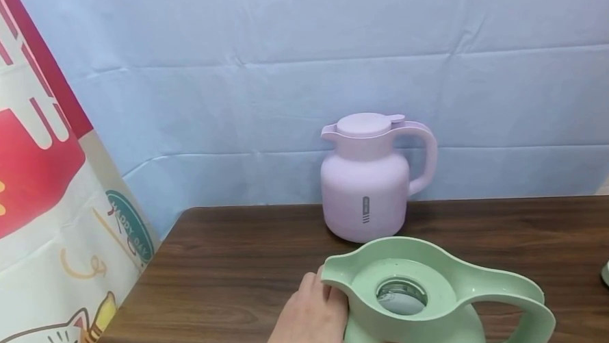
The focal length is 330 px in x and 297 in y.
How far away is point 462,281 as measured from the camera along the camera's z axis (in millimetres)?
288

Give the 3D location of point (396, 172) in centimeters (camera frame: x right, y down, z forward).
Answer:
(15.5, 0.3, 56.0)

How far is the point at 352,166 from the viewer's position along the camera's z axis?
0.549m

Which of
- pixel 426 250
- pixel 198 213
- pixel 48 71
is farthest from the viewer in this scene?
pixel 198 213

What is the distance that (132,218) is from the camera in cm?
78.4

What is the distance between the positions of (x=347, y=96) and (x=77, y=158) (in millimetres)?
473

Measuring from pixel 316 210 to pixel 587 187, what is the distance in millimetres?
541

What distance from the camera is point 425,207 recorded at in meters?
0.711

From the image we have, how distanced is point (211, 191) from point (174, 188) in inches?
3.42

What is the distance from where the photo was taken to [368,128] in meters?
0.548

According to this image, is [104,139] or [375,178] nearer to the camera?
[375,178]

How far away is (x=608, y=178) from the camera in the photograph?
649mm

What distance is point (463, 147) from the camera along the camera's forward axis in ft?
2.111

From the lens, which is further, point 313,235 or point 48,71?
point 313,235

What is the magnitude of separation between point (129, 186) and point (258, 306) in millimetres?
412

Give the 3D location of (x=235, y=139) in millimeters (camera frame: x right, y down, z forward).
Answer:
(-143, -73, 682)

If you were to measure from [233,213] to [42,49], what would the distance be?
0.473m

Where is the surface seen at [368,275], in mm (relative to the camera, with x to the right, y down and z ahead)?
(63, 112, 312)

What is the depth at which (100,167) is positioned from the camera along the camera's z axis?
690mm

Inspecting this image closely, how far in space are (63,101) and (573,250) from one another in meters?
0.897

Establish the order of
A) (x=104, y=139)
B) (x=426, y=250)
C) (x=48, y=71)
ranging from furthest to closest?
(x=104, y=139) → (x=48, y=71) → (x=426, y=250)

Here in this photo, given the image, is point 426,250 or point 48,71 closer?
point 426,250

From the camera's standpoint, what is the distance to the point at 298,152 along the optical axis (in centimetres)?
69.4
